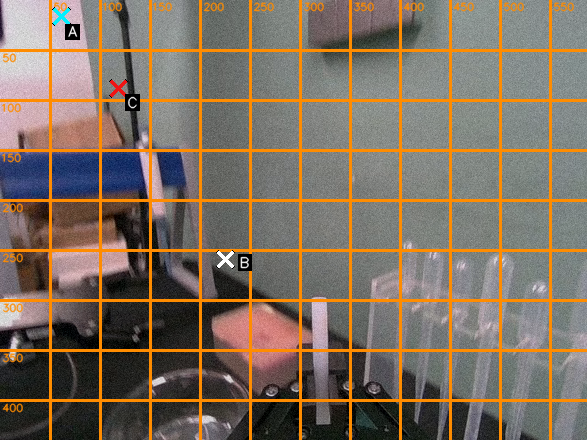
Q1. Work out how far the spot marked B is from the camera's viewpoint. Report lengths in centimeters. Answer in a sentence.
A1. The photo places the spot marked B at a depth of 135 cm.

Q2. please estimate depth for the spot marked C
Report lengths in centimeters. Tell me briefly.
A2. The spot marked C sits 192 cm from the camera.

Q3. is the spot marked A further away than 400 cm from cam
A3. No.

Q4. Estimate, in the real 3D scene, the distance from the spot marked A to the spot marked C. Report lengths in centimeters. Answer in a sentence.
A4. The distance separating the spot marked A and the spot marked C is roughly 63 cm.

